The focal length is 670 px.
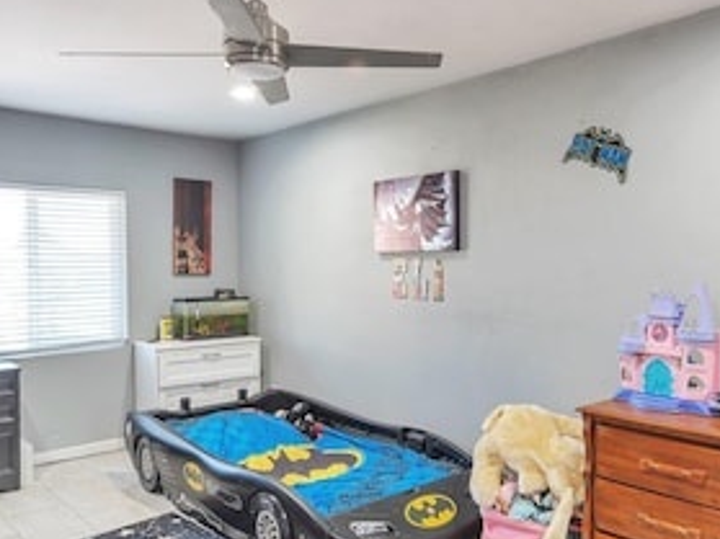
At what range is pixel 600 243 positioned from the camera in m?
3.26

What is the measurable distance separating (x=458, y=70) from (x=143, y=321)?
3.26m

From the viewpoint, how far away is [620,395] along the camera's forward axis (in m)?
2.85

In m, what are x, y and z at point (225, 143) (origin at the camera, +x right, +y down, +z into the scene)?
(-1.14, -1.10, 5.92)

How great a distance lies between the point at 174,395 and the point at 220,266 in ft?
3.98

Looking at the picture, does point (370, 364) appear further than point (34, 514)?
Yes

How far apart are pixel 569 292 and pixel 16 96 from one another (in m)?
3.65

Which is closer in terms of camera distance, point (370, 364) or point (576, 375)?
point (576, 375)

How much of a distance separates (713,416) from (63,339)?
4485 millimetres

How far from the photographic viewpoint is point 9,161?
4850 mm

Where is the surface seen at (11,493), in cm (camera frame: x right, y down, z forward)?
(-215, 141, 436)

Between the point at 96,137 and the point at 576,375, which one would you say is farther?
the point at 96,137

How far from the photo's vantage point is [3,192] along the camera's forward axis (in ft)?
16.1

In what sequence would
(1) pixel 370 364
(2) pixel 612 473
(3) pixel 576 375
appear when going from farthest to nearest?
(1) pixel 370 364
(3) pixel 576 375
(2) pixel 612 473

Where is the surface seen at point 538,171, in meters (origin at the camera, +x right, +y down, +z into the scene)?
(0.99, -0.54, 3.58)

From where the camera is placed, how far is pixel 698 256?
2.86m

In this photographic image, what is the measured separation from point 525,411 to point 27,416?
3.64 metres

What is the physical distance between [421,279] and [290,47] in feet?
7.24

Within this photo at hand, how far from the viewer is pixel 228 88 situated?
4.14 meters

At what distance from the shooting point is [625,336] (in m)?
2.97

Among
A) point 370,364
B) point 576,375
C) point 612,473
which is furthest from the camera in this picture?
point 370,364

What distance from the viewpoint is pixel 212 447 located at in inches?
160

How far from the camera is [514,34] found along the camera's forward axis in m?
3.15
